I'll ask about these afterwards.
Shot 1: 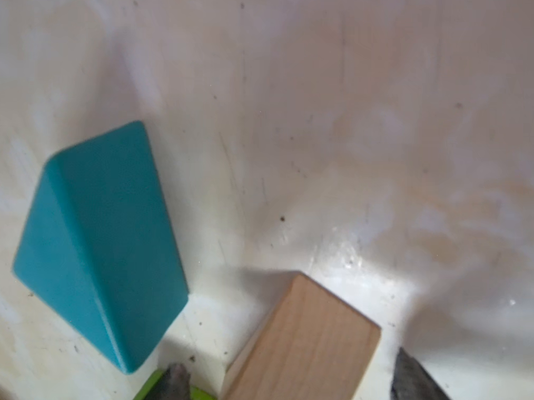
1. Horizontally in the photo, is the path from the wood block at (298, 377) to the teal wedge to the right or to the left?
left
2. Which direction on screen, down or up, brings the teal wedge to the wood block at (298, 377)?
down
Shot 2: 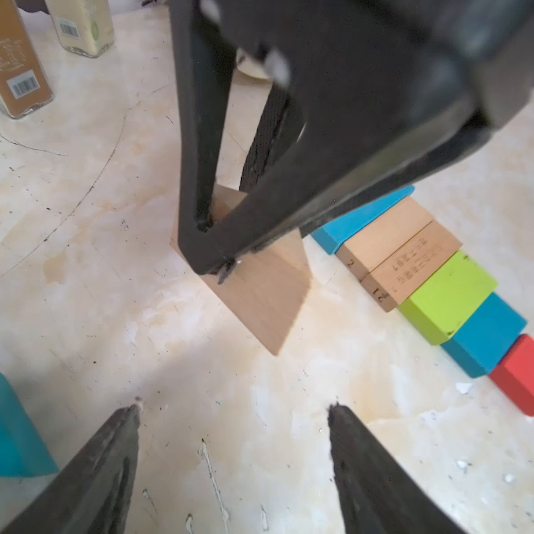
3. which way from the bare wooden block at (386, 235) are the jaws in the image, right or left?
left
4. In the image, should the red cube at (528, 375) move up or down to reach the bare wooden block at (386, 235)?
up
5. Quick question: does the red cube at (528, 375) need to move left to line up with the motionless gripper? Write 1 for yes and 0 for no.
1
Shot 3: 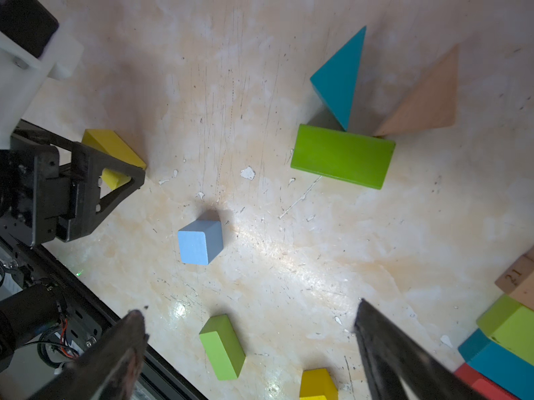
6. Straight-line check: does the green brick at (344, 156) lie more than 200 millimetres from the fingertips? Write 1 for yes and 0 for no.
0
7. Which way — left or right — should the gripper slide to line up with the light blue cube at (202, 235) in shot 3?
left
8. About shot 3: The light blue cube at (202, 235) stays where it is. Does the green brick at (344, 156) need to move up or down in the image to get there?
down
